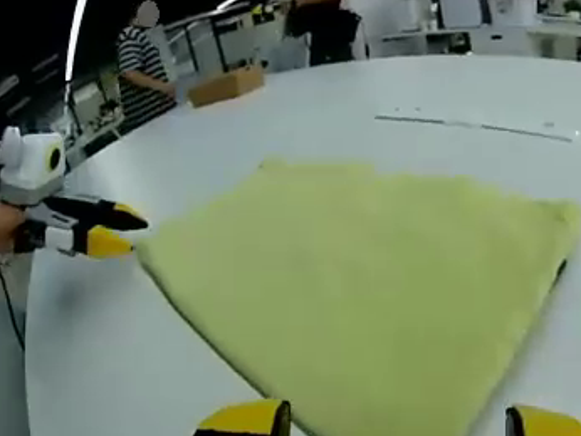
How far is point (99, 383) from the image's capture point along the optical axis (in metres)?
0.218

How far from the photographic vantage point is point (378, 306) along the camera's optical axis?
193mm

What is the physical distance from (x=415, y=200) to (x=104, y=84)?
5.829m

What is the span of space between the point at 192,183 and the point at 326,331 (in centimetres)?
38.0

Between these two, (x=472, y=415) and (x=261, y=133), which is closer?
(x=472, y=415)

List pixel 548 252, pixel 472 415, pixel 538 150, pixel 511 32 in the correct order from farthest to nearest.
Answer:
1. pixel 511 32
2. pixel 538 150
3. pixel 548 252
4. pixel 472 415

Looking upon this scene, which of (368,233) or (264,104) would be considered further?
(264,104)

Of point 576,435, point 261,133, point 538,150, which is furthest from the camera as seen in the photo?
point 261,133

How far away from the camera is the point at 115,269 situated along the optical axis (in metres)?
0.365

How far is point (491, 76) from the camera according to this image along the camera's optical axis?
600 millimetres

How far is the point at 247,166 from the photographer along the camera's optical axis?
0.490 m

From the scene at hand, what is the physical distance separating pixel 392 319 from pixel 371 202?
0.434 ft

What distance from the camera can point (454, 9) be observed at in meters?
1.872

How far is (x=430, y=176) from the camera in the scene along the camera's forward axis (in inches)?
11.82

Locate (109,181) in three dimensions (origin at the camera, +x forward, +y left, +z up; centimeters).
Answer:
(78.0, 44.3, 9.0)

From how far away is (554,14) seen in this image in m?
3.255

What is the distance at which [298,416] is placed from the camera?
152mm

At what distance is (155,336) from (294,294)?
113mm

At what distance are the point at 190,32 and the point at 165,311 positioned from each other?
18.688 feet

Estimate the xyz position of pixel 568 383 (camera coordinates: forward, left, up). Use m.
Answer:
(0.109, -0.119, -0.075)

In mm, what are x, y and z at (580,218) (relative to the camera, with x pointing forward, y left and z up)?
(187, -197, 3)

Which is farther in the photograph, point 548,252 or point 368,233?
point 368,233

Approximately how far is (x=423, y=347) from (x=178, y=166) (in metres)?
0.570
